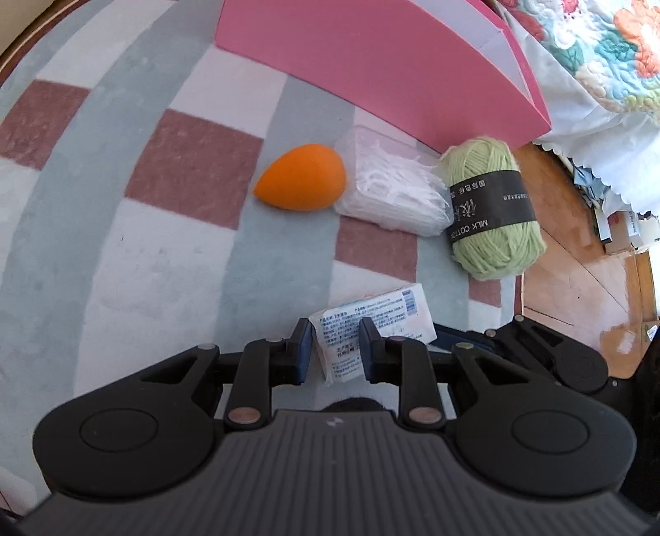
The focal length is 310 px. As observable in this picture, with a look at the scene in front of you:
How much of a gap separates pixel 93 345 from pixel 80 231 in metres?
0.059

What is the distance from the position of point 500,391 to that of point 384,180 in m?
0.151

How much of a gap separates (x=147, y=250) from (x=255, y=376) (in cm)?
10.6

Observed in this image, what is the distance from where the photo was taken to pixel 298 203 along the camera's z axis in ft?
0.555

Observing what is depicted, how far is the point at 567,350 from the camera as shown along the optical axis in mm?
141

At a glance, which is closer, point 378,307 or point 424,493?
point 424,493

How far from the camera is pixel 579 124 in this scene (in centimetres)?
34.2

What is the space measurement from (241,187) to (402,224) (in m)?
0.109

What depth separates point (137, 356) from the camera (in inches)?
4.88

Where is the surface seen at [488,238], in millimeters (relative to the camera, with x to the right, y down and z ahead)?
(112, -12, 203)

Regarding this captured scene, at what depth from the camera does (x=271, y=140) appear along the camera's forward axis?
0.626 ft

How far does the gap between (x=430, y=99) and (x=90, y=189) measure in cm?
24.3

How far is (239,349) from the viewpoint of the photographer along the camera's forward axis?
15.1 cm

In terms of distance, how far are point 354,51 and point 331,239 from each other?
0.445ft

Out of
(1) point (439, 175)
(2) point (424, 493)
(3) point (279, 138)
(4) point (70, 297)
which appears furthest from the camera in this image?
(1) point (439, 175)

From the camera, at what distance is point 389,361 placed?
97 millimetres

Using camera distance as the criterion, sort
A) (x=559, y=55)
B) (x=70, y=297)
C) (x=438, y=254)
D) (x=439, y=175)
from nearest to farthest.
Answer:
(x=70, y=297) < (x=439, y=175) < (x=438, y=254) < (x=559, y=55)

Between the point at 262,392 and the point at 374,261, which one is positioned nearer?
the point at 262,392

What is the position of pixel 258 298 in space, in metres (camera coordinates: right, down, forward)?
(-0.041, 0.024, 0.162)

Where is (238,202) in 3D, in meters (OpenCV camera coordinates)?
(-0.055, -0.030, 0.170)

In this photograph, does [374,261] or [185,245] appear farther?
[374,261]

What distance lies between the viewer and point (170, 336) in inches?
5.30

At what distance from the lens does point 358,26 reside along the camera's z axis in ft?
0.532
